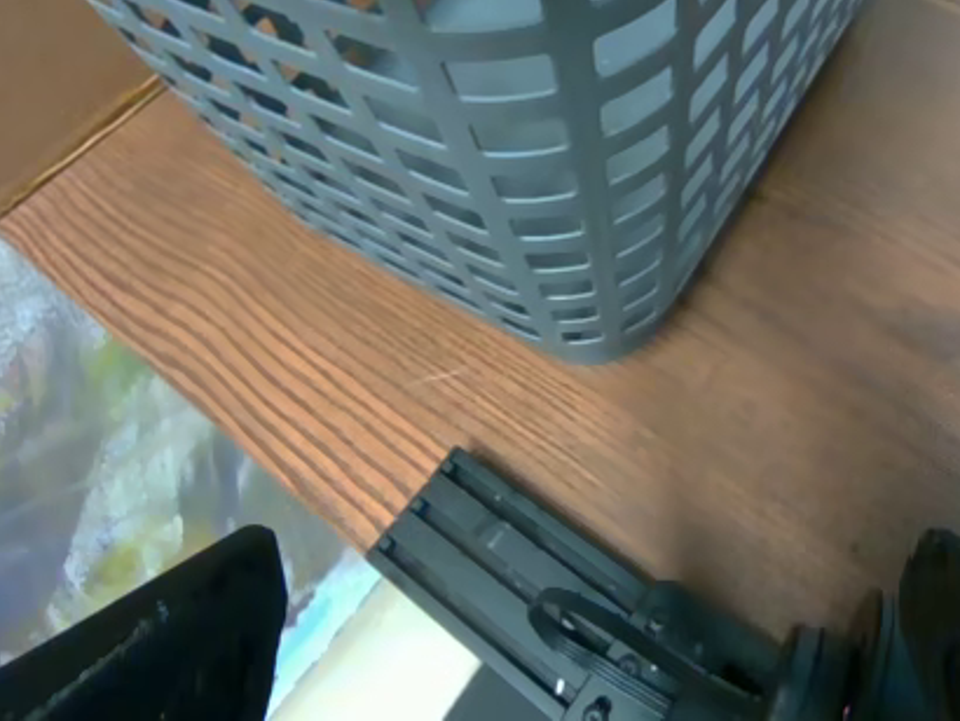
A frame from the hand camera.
In the end effector's frame, what displacement reaches the basket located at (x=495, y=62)? Answer in a sentence.
The gripper-frame move from the fingertips to the basket is 0.020 m to the left, 0.044 m up and 0.112 m forward.
